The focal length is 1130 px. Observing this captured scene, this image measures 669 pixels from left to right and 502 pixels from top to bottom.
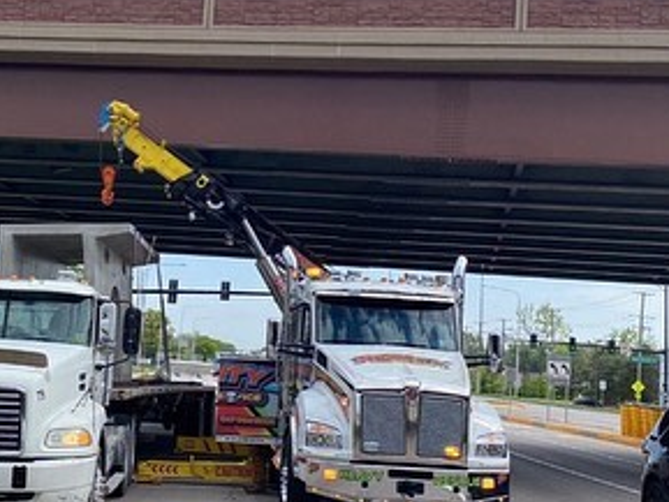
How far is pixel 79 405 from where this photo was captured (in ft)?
38.5

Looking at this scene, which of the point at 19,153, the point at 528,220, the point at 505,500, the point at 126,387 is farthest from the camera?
the point at 528,220

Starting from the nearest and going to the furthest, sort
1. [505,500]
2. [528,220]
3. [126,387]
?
[505,500]
[126,387]
[528,220]

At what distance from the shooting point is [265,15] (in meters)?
18.2

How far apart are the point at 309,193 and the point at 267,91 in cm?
546

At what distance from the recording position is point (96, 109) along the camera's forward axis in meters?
18.5

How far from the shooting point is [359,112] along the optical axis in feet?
60.1

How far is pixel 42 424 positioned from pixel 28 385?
1.39 feet

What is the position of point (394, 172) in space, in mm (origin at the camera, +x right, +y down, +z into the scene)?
(1094, -1452, 21076)

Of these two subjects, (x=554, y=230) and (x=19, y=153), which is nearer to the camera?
(x=19, y=153)

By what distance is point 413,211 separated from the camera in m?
26.0

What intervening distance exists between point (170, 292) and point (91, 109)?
5.53 metres

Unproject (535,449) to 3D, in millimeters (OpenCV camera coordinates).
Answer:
(5939, 5917, 34088)

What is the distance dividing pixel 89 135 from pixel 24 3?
2395 mm

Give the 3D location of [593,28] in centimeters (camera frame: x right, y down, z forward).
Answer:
(389, -336, 1757)

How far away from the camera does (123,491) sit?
1559 cm

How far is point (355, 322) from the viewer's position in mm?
13927

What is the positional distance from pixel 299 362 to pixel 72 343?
3275mm

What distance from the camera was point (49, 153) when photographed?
2101 cm

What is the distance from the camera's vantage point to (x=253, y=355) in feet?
58.6

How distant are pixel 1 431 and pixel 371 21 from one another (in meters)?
9.77

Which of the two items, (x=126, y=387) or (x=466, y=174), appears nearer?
(x=126, y=387)

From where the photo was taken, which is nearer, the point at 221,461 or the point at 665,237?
the point at 221,461
